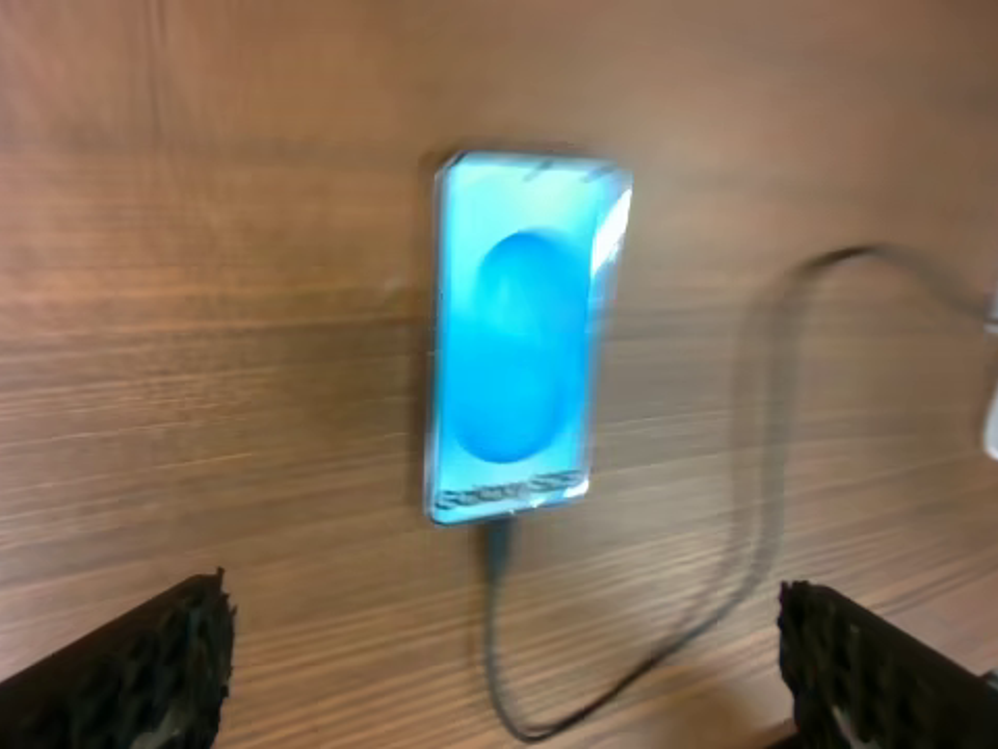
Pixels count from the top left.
[INFO] the rectangular phone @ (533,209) relative offset (hand frame): 0.2 in right; 0.7 in up; 7.0 in forward
